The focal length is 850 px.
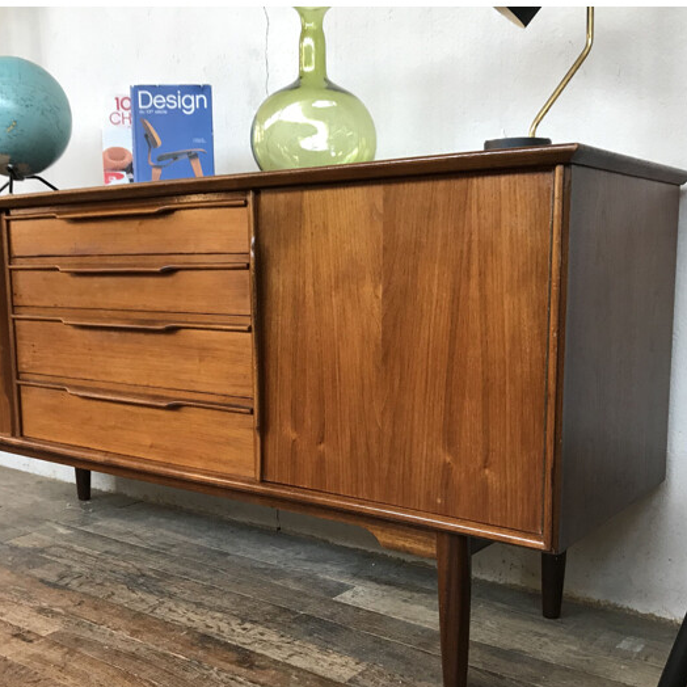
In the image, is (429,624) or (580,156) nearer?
(580,156)

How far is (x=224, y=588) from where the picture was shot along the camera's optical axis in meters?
1.70

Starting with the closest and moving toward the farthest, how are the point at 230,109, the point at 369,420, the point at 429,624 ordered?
the point at 369,420 → the point at 429,624 → the point at 230,109

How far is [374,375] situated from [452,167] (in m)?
0.32

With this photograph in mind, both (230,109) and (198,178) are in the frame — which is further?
(230,109)

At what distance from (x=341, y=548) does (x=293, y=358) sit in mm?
744

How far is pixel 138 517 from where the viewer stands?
2.19 meters

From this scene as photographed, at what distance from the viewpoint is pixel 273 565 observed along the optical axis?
71.9 inches

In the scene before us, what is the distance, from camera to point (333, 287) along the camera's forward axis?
1300 millimetres

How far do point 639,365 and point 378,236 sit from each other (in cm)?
48

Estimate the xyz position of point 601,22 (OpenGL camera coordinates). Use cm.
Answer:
(47, 58, -159)

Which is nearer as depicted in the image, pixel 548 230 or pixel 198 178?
pixel 548 230

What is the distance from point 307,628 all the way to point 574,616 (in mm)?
507

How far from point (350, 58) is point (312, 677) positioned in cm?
130

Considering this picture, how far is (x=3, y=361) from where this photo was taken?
71.8 inches

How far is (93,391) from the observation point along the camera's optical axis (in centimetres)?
166

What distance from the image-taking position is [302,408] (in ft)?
4.45

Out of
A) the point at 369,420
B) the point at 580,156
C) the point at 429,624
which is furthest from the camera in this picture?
the point at 429,624

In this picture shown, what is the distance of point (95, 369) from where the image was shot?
1.65 meters

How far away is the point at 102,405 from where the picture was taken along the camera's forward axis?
65.1 inches

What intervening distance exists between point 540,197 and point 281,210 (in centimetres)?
43

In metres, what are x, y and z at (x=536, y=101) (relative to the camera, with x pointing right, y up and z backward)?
(0.37, 0.46, -1.67)

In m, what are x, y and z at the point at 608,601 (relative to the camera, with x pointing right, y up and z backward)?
(0.52, -0.50, -1.62)
